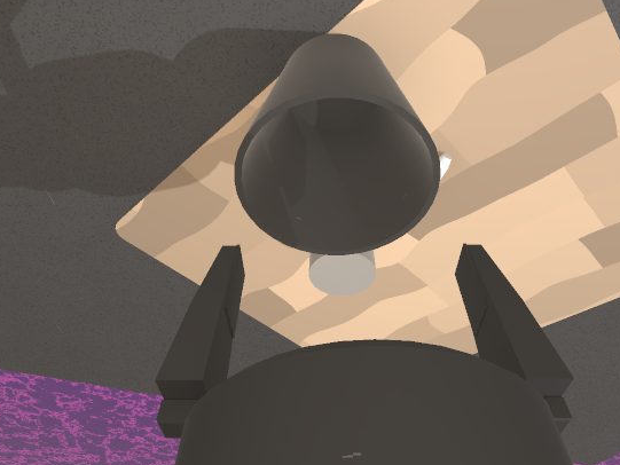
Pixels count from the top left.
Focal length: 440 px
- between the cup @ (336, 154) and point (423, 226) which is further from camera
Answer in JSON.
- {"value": "point (423, 226)"}
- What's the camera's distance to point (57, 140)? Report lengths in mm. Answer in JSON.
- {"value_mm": 281}
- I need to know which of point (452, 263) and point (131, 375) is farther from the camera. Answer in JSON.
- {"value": "point (131, 375)"}
